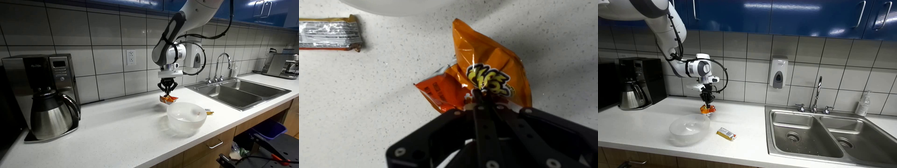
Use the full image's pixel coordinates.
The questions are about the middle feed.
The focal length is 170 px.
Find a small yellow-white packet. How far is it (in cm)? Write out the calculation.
Position in the image: (326, 33)
Edges: (331, 17), (331, 49)
Size in the image = 49 - 17 = 32 px
True size: about 4.1 cm
Depth = focal length * true size / size in the image = 170 * 4.1 / 32 = 21.8 cm
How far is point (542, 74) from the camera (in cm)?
24.6
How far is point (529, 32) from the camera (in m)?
0.228
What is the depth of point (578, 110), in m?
0.262
